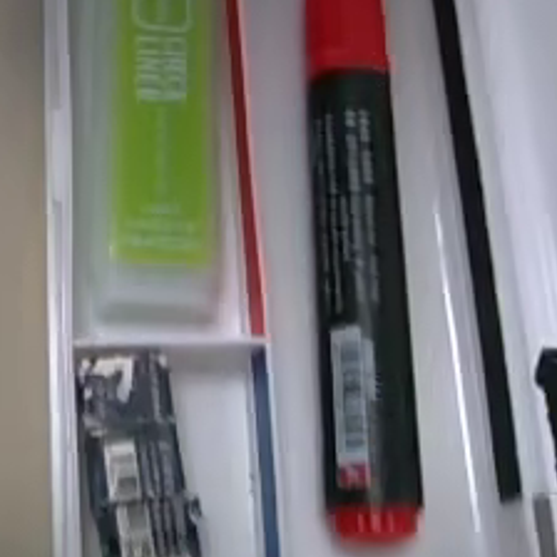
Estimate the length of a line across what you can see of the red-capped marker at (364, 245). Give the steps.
True size ≈ 1.6 cm
Opposite edges: (316, 249), (401, 242)
Apparent size = √((401 − 316)² + (249 − 242)²) = 85 px
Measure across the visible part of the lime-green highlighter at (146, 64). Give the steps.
True size ≈ 2.4 cm
Opposite edges: (92, 65), (209, 63)
Apparent size = √((209 − 92)² + (65 − 63)²) = 117 px
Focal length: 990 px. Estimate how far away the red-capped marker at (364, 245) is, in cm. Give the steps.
Distance = focal length × true size / apparent size = 990 × 1.6 / 85 = 18.6 cm
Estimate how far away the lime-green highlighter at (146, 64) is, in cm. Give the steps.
Distance = focal length × true size / apparent size = 990 × 2.4 / 117 = 20.3 cm
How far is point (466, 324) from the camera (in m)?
0.197
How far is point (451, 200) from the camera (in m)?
0.203
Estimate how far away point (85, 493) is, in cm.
18.3
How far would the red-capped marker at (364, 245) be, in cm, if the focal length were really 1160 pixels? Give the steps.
Distance = focal length × true size / apparent size = 1160 × 1.6 / 85 = 21.8 cm
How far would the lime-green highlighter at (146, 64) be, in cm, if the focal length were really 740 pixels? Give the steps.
Distance = focal length × true size / apparent size = 740 × 2.4 / 117 = 15.2 cm
